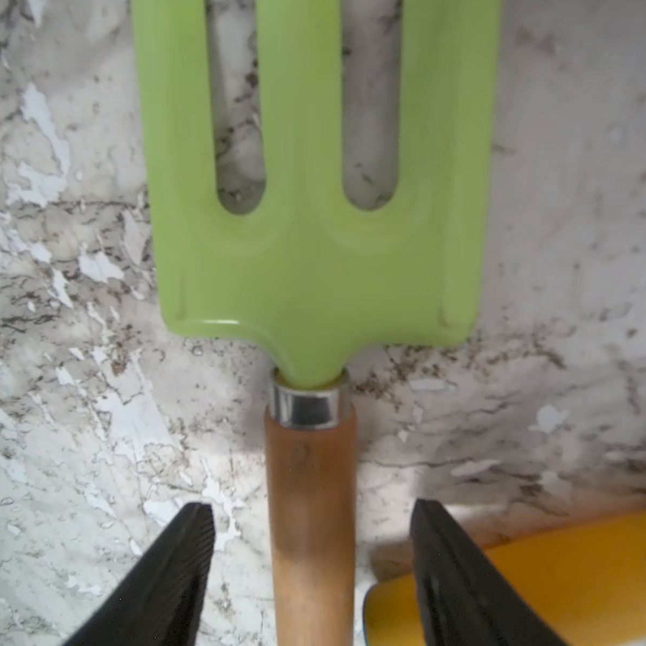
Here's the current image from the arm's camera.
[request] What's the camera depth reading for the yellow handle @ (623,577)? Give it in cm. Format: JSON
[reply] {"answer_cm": 7.9}
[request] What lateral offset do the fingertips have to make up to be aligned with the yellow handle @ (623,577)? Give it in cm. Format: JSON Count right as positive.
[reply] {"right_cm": 6.6}
